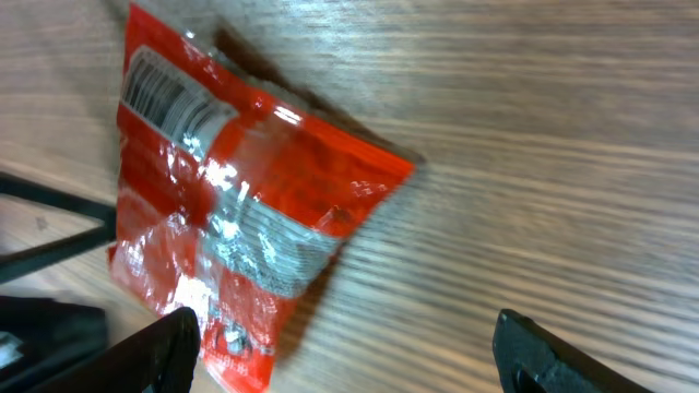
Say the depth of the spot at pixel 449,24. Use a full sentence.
Seen from the camera, the spot at pixel 449,24 lies at a depth of 98 millimetres.
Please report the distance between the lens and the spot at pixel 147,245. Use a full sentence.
Measured from the camera, the spot at pixel 147,245 is 150 millimetres away.
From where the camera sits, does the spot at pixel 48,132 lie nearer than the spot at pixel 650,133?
no
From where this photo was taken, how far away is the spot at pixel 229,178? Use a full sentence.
The distance from the camera to the spot at pixel 229,178 comes out to 117 millimetres.
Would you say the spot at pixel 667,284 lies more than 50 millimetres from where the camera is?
yes
